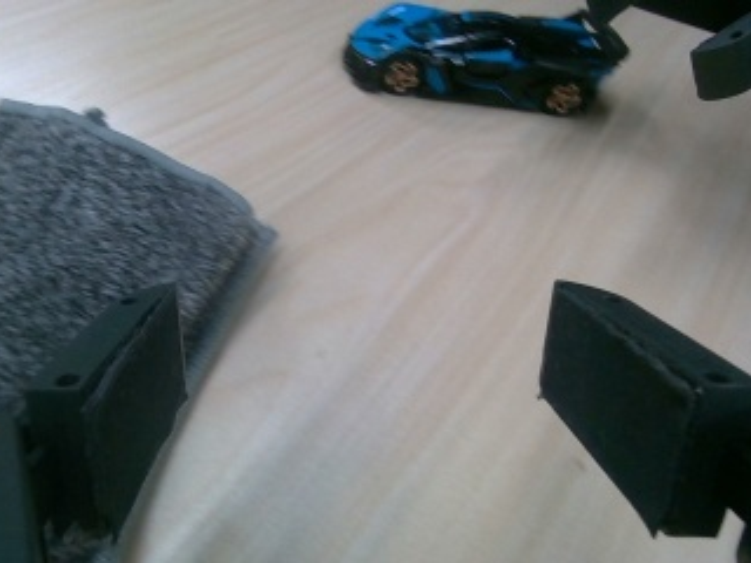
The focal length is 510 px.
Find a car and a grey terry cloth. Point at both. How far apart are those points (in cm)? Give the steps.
Car: at (484, 57), depth ≈ 26.7 cm
Grey terry cloth: at (57, 219), depth ≈ 16.5 cm
Offset across the image ≈ 19.9 cm
Depth offset = 26.7 − 16.5 = 10.2 cm
Straight-line distance = √(offset across the image² + depth offset²) = √(19.9² + 10.2²) = 22.4 cm
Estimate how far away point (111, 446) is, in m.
0.07
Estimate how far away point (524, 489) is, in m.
0.15
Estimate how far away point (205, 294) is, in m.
0.17
